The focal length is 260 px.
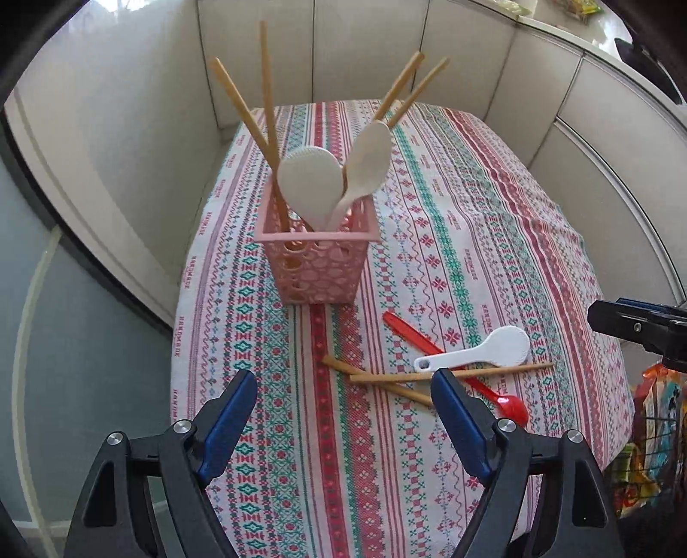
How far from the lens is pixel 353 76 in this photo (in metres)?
0.75

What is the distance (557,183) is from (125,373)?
1.24 meters

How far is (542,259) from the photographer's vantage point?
11.87 inches

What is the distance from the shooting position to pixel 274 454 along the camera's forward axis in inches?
7.27

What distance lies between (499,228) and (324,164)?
0.28 meters

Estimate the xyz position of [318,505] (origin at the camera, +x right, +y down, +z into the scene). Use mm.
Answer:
(-21, 165, 167)

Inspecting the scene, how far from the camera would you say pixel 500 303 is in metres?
0.27

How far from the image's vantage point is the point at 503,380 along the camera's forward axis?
0.740 feet

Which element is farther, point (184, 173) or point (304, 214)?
point (184, 173)

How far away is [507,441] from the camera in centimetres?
6.1

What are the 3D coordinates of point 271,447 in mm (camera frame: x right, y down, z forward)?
(-60, 120, 188)

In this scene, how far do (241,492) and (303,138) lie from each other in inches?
19.33

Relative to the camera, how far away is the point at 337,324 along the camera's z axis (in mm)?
241

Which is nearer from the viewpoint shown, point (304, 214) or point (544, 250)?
point (304, 214)

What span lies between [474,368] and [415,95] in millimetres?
243

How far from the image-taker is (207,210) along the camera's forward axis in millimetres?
299

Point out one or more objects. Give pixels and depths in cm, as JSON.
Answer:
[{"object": "pink basket", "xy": [317, 262], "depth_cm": 18.4}, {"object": "table", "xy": [493, 223], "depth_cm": 32.0}]

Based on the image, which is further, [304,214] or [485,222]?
[485,222]
